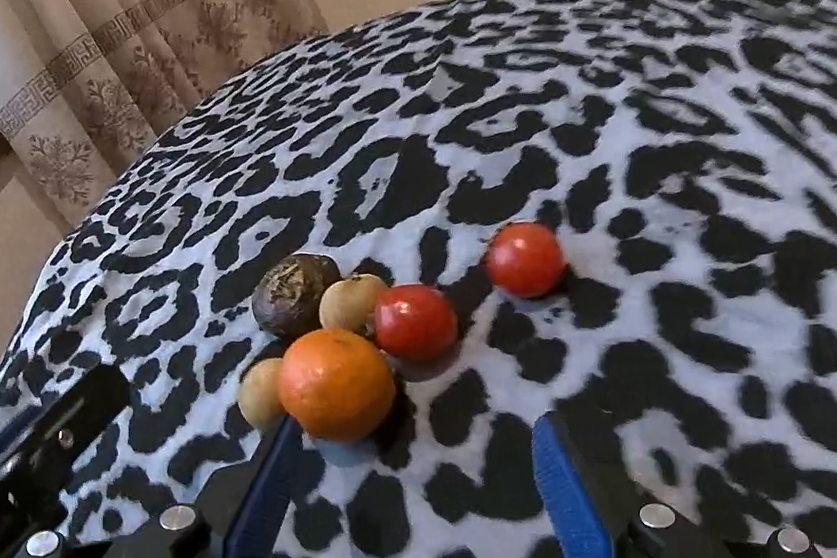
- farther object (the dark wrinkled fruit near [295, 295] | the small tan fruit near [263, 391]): dark wrinkled fruit
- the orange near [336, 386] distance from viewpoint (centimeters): 14.6
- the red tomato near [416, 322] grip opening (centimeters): 2.9
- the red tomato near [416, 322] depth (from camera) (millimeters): 163
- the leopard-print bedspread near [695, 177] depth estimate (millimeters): 175
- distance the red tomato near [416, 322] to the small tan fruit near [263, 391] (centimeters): 6.0
